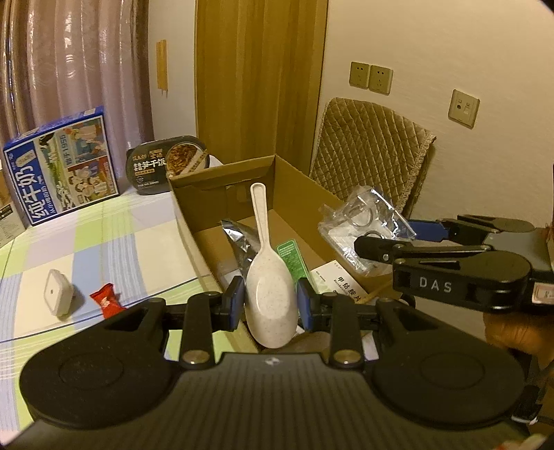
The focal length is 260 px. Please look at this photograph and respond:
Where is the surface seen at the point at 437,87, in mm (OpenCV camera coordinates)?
(472, -378, 556)

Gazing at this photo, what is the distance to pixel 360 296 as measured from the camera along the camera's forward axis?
352mm

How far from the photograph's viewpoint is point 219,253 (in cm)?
45.4

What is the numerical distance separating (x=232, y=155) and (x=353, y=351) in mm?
852

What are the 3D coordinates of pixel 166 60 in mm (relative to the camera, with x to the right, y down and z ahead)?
(-425, -640, 827)

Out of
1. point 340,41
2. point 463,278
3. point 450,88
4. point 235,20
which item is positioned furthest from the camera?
point 340,41

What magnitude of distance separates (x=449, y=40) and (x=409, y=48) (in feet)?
0.458

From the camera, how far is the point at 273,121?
0.884 metres

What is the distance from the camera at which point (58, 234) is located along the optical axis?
1.473ft

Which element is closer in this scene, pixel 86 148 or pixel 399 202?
pixel 86 148

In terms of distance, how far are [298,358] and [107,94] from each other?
1548mm

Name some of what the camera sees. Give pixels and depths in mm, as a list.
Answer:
- cream spoon (268,277): 151 mm
- white leaflet (343,284): 372 mm
- black instant-meal tray (168,162): 583 mm
- open cardboard box (242,176): 476 mm
- blue milk carton box (62,166): 448 mm
- red candy packet (106,299): 319 mm

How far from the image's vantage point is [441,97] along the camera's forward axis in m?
0.558

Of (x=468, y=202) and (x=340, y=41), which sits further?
(x=340, y=41)

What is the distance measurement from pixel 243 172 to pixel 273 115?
494 millimetres

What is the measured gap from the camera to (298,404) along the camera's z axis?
0.044 metres

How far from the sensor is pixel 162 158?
57.3 centimetres

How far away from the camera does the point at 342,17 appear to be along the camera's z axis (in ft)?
2.283
